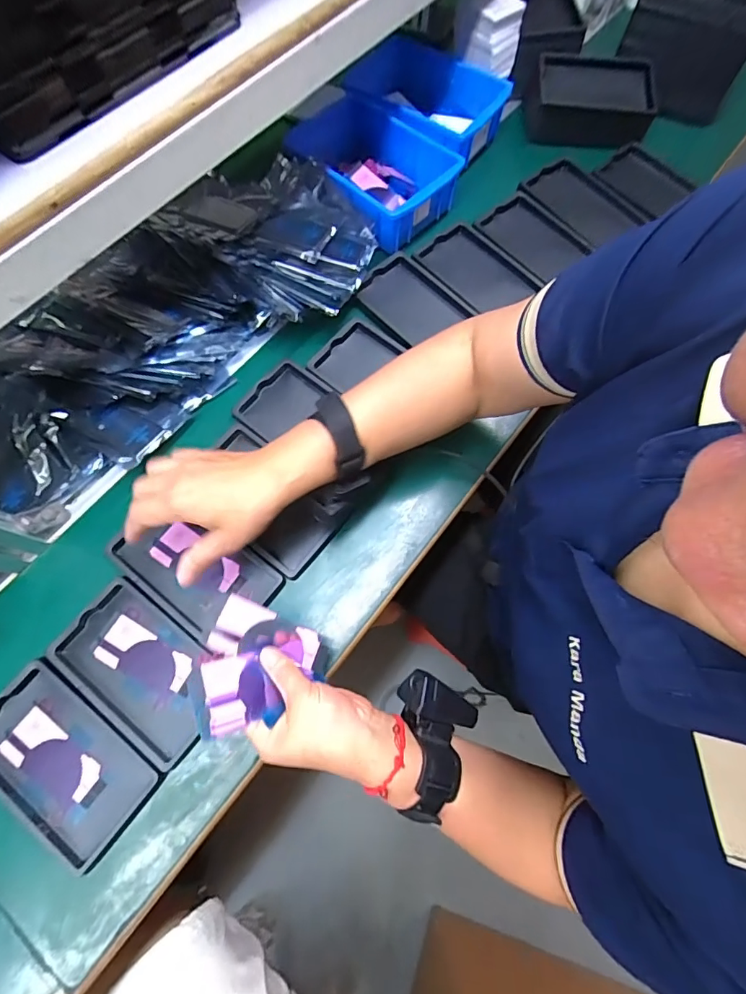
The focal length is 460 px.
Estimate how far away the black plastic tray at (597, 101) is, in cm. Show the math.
Edges: (522, 102), (655, 103)
Real span ~ 19.2 cm
Span in the image = sqrt((655 - 522)**2 + (103 - 102)**2) = 133 px
Depth = focal length * real span / span in the image = 460 * 19.2 / 133 = 66.4 cm
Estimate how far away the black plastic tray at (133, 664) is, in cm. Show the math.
Edges: (77, 620), (198, 737)
Real span ~ 15.5 cm
Span in the image = sqrt((198 - 77)**2 + (737 - 620)**2) = 168 px
Depth = focal length * real span / span in the image = 460 * 15.5 / 168 = 42.4 cm
